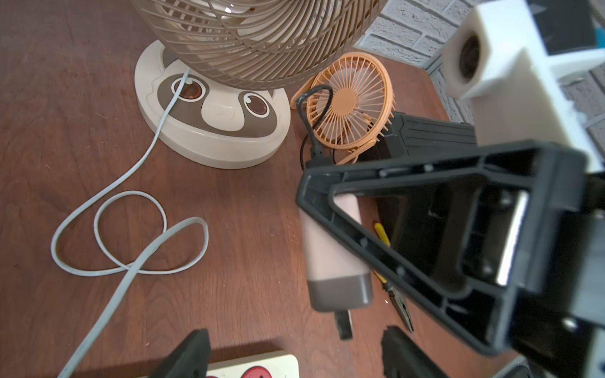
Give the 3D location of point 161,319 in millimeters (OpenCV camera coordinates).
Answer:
(-140, 122, 223)

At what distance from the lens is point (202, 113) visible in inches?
11.89

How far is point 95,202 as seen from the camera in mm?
236

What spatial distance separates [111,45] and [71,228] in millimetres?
233

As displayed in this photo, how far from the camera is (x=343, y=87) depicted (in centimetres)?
35.4

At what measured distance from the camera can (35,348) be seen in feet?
0.589

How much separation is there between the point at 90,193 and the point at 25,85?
0.134 meters

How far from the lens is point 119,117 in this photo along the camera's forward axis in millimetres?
281

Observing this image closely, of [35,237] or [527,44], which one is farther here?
[35,237]

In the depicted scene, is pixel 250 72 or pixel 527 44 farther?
pixel 250 72

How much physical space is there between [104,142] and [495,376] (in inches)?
26.27

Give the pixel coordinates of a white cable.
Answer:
(127, 268)

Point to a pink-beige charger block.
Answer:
(330, 277)

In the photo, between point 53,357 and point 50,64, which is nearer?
point 53,357

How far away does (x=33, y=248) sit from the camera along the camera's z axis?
20.3 centimetres

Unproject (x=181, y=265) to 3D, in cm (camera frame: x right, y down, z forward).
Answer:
(-13.2, 7.9, 24.9)

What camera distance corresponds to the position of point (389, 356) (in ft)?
0.280

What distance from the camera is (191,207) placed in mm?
277

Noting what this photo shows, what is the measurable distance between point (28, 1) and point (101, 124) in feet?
0.572
